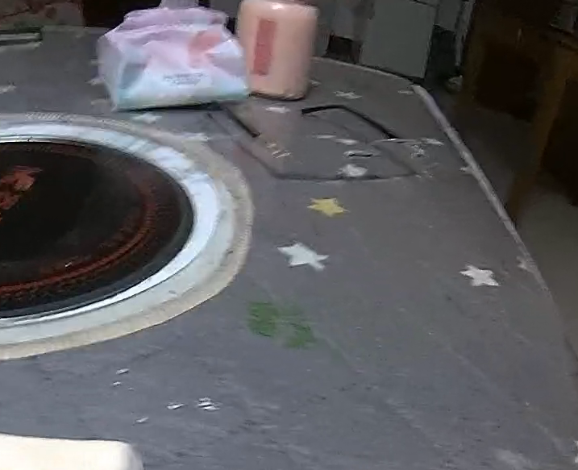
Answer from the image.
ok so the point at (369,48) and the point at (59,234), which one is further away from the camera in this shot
The point at (369,48).
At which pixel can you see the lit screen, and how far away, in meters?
I can't answer that: there isn't a lit screen in the photo.
